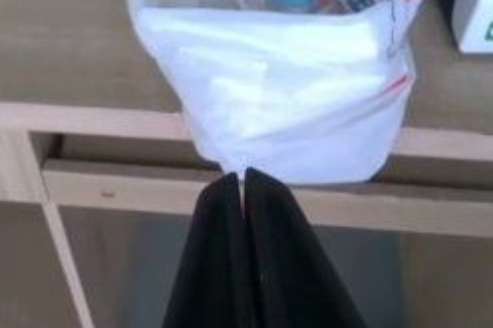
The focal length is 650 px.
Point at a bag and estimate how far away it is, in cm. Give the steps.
Location: (293, 82)
Endpoints: (132, 17), (412, 17)
Size in pixels = 412 - 132 = 280 px
Real size ≈ 16.2 cm
Distance = focal length · real size / size in pixels = 650 · 16.2 / 280 = 37.6 cm
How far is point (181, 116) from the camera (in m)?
0.44
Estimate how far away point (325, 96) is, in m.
0.37
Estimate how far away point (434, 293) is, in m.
0.94
